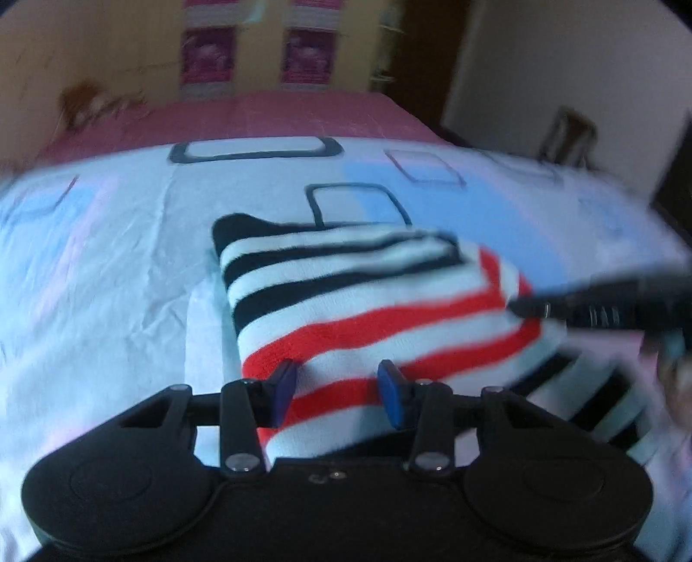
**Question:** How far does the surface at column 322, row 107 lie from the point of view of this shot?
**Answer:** Roughly 1.4 meters.

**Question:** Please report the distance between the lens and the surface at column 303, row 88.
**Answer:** Roughly 2.1 meters.

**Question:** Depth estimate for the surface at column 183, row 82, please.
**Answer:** Roughly 1.7 meters.

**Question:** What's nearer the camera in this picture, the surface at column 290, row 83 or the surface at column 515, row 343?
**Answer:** The surface at column 515, row 343.

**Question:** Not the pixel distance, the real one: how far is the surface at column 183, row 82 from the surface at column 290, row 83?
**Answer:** Roughly 0.8 meters.

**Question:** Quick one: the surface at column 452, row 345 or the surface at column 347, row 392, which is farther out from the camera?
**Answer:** The surface at column 452, row 345.

